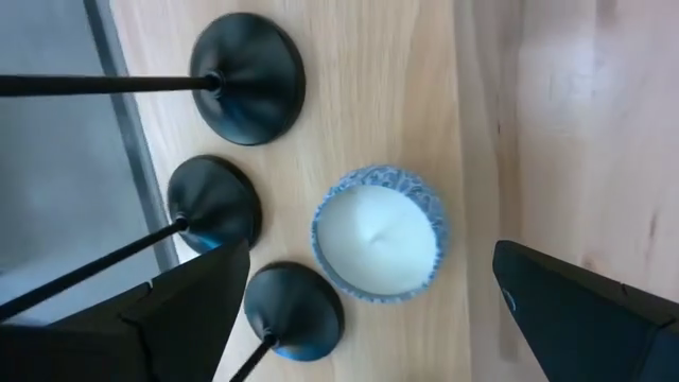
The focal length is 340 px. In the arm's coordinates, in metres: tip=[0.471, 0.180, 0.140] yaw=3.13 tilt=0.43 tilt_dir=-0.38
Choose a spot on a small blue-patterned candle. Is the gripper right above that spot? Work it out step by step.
Small blue-patterned candle: pixel (378, 244)
Spot straight below the gripper: (401, 223)
Error right in the picture ≈ -0.011 m
Error up in the picture ≈ -0.011 m
Picture right, in the arm's axes = (cos(yaw), sin(yaw)) = (cos(3.13), sin(3.13)) = (-1.000, 0.012)
Picture up, in the arm's axes = (-sin(yaw), cos(yaw)) = (-0.012, -1.000)
Move = error right · picture right + error up · picture up = -0.011 · (-1.000, 0.012) + (-0.011) · (-0.012, -1.000) = (0.011, 0.011) m
New position = tip + move = (0.471, 0.180) + (0.011, 0.011) = (0.482, 0.191) m
Length of the move = √(0.011² + 0.011²) = 0.016 m
Lined up (within 0.02 m)? 0.016 < 0.02, so yes
